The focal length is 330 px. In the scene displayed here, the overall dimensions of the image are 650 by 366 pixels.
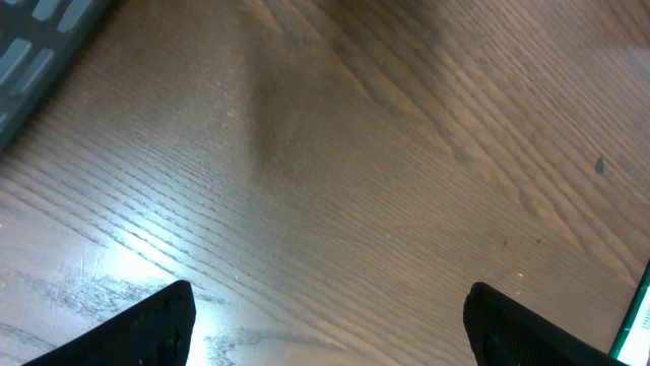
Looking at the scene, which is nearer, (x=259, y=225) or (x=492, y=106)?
(x=259, y=225)

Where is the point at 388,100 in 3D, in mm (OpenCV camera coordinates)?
(46, -63, 249)

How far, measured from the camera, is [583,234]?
1.054 ft

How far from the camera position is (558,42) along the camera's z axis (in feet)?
0.93

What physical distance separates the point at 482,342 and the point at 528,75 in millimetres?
269

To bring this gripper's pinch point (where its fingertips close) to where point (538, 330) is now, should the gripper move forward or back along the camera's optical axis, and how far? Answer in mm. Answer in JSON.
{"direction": "back", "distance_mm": 30}

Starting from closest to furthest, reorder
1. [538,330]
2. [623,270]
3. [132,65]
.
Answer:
[538,330]
[132,65]
[623,270]

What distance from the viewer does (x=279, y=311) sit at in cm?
25.0

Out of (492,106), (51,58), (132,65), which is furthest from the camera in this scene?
(492,106)

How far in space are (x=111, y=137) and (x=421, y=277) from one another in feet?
0.83

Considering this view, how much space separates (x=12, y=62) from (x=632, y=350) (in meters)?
0.55

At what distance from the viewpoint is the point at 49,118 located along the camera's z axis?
7.70 inches

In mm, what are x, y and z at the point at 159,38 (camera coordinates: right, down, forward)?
(-105, -91, 205)

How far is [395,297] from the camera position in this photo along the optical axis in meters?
0.28

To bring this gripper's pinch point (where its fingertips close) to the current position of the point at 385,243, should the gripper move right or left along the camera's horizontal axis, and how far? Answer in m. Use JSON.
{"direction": "right", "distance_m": 0.047}

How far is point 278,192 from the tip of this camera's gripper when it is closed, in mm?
149

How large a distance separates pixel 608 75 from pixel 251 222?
346 millimetres

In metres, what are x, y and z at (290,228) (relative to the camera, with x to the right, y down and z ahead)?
(-0.027, 0.033, 0.243)

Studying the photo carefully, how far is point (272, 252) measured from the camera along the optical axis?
0.796ft

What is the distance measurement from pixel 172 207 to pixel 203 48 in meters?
0.11

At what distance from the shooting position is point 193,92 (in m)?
0.21

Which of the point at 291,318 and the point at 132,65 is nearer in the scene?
the point at 132,65

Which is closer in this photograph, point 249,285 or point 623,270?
point 249,285

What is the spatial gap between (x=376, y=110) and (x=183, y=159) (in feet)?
0.46

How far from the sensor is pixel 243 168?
22.9 cm

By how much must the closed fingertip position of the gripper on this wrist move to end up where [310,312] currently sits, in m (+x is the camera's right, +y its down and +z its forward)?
(-0.013, 0.067, 0.162)

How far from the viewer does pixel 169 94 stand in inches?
8.29
